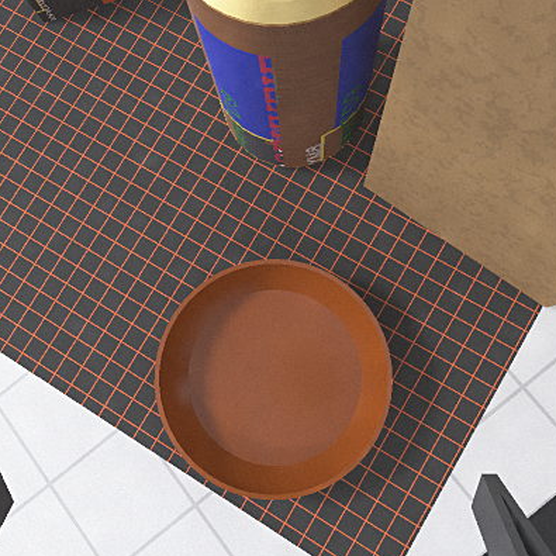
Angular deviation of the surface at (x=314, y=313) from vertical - 90 degrees
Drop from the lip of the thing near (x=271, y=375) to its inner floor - 0.016 metres
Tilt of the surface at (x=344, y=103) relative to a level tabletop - 90 degrees
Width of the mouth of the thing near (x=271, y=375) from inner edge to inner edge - 0.104 metres
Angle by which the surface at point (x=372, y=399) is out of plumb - 35 degrees
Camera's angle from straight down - 12 degrees
